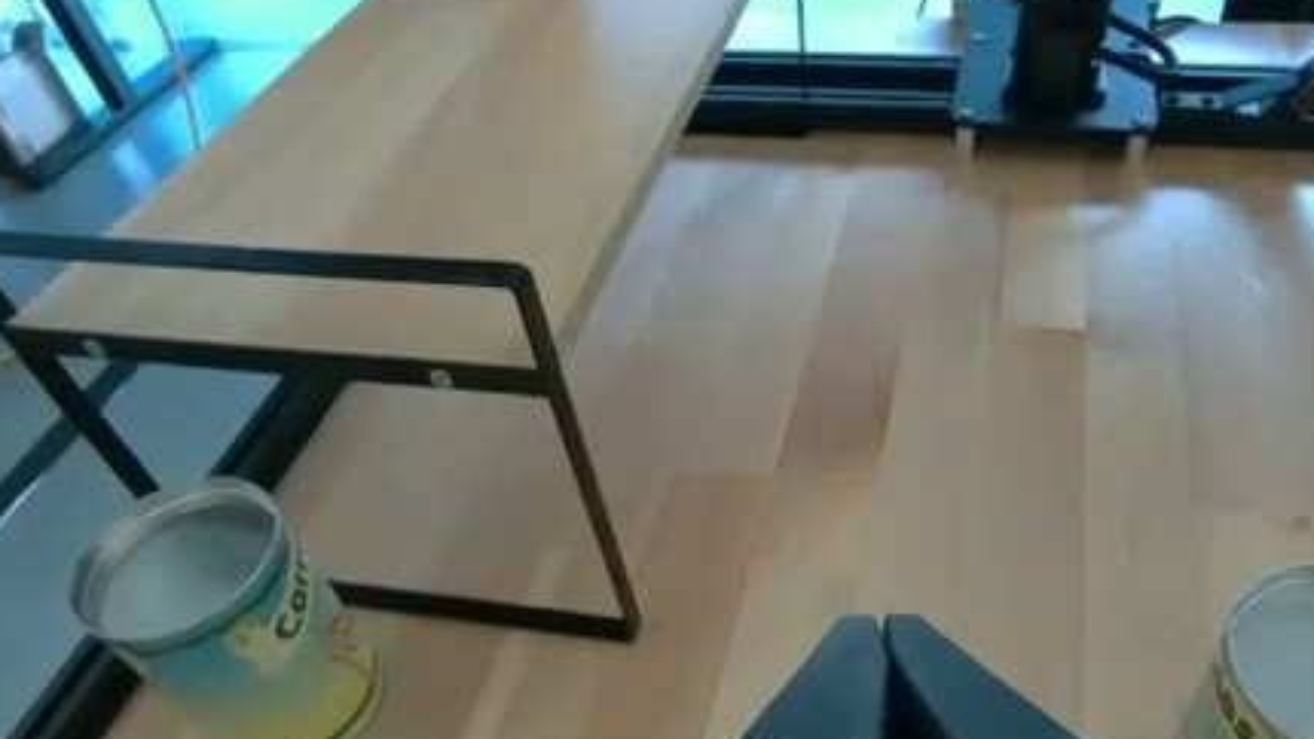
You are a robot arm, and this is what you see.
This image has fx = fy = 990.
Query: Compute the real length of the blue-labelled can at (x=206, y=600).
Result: 11.2 centimeters
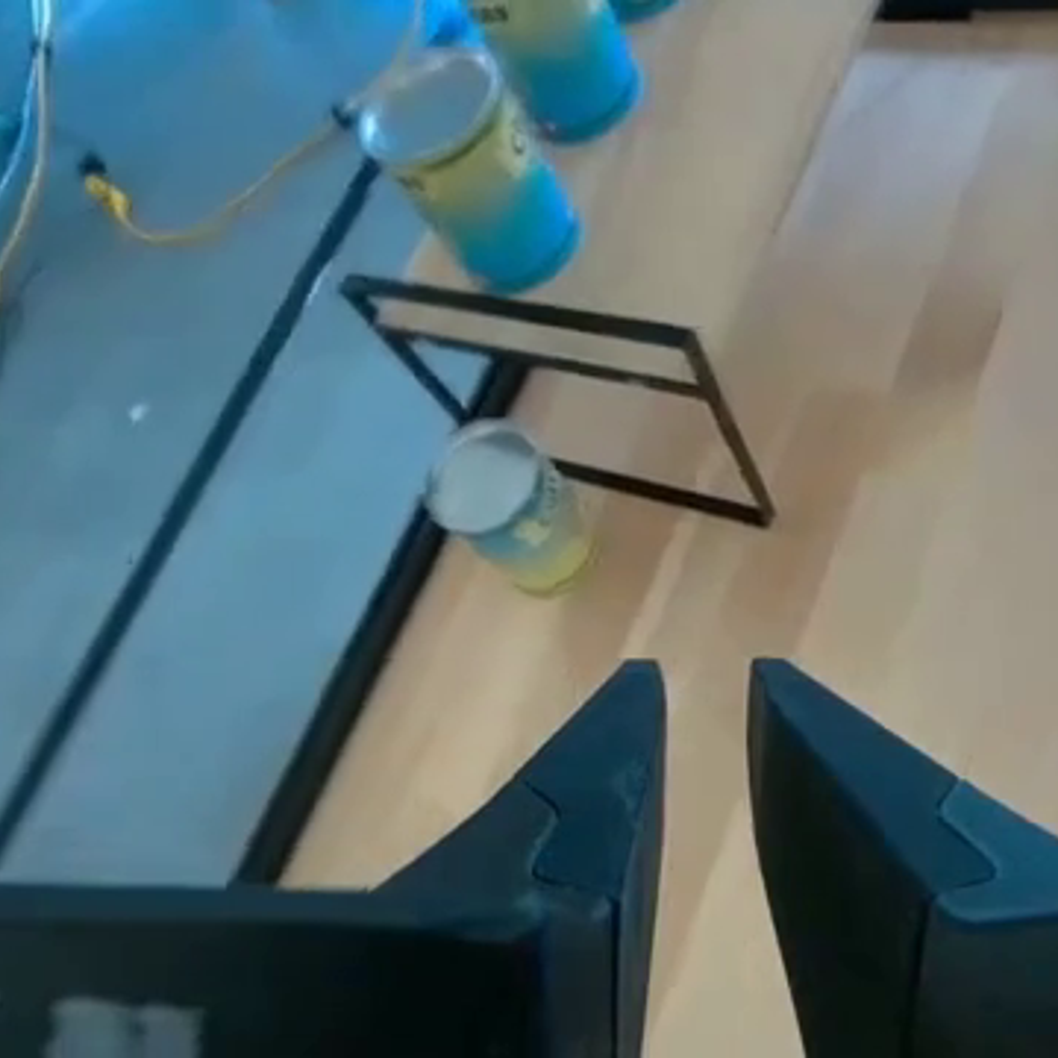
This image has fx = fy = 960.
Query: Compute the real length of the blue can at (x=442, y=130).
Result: 11.5 centimeters
